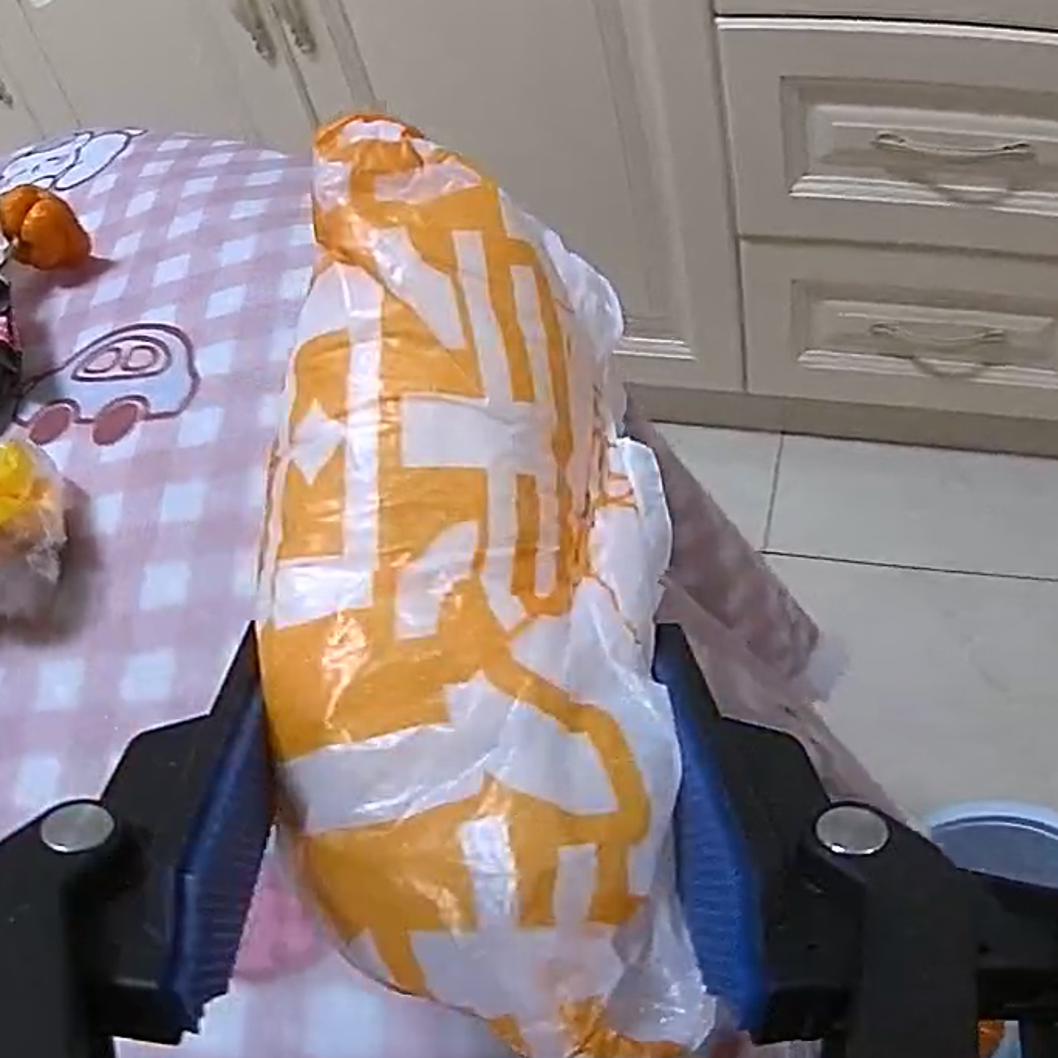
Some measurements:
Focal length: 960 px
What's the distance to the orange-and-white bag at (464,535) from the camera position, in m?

0.104 meters

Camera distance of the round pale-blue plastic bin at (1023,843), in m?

0.509 meters

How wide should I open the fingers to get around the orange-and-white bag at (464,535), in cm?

4.8 centimeters

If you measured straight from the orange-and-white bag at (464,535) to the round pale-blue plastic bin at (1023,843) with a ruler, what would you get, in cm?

61.3 centimeters

